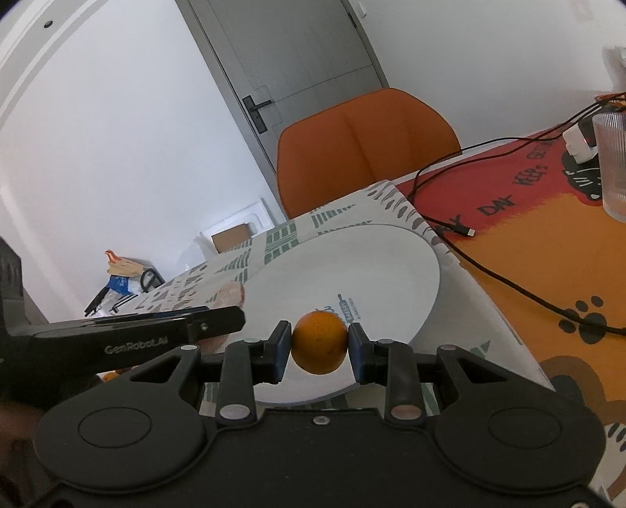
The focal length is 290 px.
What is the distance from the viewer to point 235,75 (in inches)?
53.49

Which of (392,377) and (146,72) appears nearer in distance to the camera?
(392,377)

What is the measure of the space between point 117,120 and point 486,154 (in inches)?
77.13

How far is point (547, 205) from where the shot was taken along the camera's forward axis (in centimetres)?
25.8

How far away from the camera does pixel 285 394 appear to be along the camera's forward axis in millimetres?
173

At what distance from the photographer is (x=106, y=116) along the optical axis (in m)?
1.326

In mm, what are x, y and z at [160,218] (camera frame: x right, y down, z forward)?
(-1048, -259, 1684)

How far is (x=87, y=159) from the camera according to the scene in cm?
141.9

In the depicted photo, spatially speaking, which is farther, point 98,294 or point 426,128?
point 98,294

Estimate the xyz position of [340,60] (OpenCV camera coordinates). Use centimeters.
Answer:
(10.6, -112.2, 138.1)

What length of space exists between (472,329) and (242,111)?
1.645m

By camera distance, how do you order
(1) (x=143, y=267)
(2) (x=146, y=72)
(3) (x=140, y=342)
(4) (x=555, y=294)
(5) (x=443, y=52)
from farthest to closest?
(1) (x=143, y=267) > (2) (x=146, y=72) > (5) (x=443, y=52) > (4) (x=555, y=294) > (3) (x=140, y=342)

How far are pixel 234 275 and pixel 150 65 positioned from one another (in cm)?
169.5

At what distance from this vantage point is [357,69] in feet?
4.633

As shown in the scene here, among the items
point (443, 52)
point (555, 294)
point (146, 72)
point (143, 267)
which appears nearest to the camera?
point (555, 294)

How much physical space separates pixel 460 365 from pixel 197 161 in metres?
1.787

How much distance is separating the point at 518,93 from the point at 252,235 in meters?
1.576

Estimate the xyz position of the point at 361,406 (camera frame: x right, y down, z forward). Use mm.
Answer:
(26, 99, 176)

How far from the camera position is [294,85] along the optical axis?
1428 millimetres

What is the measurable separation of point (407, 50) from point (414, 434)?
4.657ft

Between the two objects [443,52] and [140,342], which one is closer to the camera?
[140,342]

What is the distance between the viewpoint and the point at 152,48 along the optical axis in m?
1.189

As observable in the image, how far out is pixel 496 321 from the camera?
16.8 centimetres
